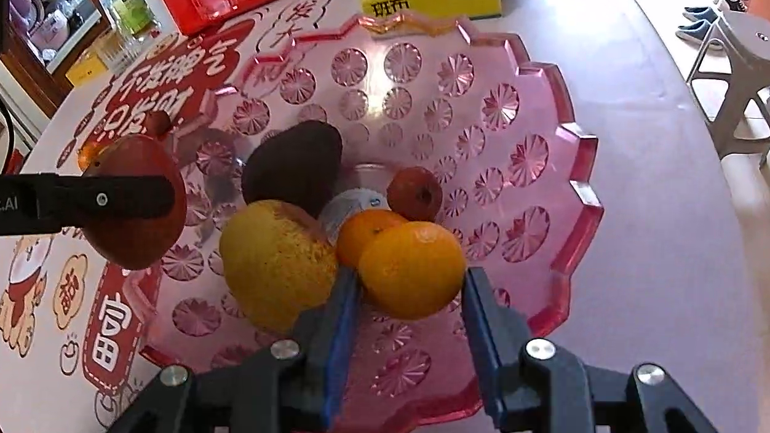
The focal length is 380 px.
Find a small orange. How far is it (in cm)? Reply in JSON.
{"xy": [410, 271], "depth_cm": 10.9}
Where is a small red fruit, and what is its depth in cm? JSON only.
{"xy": [414, 193], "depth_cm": 21.1}
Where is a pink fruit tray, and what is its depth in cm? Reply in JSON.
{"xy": [451, 99], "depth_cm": 24.4}
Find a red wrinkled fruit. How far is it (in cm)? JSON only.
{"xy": [133, 243], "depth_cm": 13.9}
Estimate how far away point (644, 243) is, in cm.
19.2
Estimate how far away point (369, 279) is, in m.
0.112
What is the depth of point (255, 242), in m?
0.162
